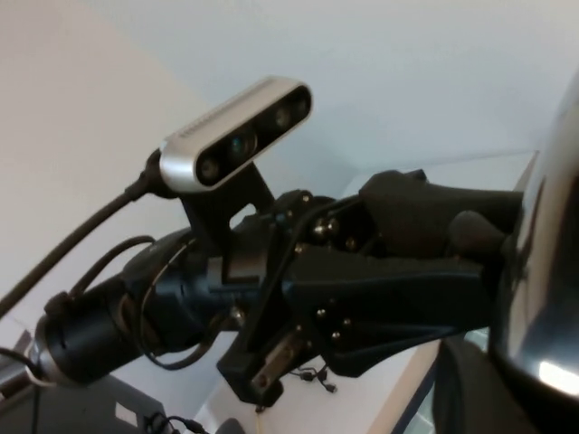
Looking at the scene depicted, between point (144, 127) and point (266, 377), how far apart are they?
3.245 ft

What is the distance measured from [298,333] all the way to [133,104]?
992mm

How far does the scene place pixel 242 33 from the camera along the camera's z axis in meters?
0.942

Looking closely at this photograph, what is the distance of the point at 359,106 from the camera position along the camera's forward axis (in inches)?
38.42

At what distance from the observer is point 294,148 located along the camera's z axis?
126.2 centimetres

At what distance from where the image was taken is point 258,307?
220 millimetres

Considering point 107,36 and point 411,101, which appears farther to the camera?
point 107,36

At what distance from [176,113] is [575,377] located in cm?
111.8

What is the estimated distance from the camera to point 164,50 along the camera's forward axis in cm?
114.2

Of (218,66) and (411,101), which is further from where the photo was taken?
(218,66)

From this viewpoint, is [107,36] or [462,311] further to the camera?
[107,36]

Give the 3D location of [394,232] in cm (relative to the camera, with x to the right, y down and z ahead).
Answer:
(4.5, 0.2, 22.9)

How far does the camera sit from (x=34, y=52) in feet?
3.393

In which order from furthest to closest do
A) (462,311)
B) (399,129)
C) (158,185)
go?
(399,129), (158,185), (462,311)

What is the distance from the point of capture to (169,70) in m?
1.206

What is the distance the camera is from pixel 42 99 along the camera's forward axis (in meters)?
1.044

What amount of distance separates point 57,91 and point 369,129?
0.599 m

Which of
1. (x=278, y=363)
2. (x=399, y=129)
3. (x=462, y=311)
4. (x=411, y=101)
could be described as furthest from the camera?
(x=399, y=129)

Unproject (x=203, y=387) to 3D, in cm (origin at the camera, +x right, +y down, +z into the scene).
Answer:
(-18.5, 34.7, 120.7)

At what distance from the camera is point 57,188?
1064mm

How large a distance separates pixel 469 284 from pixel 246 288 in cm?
10.2

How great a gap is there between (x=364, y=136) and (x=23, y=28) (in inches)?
26.46

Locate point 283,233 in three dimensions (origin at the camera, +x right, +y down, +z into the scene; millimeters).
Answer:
(-2, 2, 252)
